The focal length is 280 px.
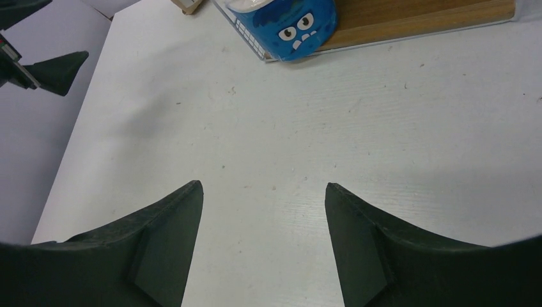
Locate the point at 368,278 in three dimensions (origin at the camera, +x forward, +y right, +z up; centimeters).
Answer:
(8.7, 3.1, -3.9)

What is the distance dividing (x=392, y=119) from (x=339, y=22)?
0.157 m

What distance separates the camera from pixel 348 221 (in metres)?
0.108

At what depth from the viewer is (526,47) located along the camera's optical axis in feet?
0.849

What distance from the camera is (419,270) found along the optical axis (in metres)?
0.058

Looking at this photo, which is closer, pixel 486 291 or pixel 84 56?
pixel 486 291

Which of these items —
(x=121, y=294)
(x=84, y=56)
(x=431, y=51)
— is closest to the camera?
(x=121, y=294)

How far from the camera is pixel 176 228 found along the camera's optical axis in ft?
0.344

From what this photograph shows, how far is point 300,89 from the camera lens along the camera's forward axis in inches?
14.92

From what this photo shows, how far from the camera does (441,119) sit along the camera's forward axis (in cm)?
27.6

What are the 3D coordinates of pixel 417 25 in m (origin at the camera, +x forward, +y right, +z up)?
(0.309, 0.167, 0.144)

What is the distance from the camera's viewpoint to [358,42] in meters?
0.348

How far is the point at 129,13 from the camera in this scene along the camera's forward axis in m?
0.767

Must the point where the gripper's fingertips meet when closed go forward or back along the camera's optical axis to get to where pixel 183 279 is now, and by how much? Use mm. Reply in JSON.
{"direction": "back", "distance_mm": 34}

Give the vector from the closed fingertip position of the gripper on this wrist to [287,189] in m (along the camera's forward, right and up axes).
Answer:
(0.189, 0.026, -0.026)

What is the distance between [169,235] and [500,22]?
0.360 meters

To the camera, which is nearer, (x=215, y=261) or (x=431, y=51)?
(x=431, y=51)

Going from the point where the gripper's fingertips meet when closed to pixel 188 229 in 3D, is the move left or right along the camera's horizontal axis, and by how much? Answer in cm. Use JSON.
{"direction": "left", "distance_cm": 3.2}

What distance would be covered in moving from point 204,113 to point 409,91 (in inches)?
12.16

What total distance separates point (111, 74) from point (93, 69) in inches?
6.52

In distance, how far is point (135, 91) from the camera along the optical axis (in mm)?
608

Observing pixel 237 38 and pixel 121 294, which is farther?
pixel 237 38

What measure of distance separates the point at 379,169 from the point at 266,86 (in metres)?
0.206

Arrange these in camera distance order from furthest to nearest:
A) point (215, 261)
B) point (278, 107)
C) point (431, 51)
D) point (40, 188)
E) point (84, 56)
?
point (40, 188) > point (84, 56) > point (278, 107) > point (215, 261) > point (431, 51)

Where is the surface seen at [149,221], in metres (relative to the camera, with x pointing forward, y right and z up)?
(0.088, -0.038, -0.022)

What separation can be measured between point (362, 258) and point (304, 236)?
0.223 meters

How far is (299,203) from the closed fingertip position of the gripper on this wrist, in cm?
18.4
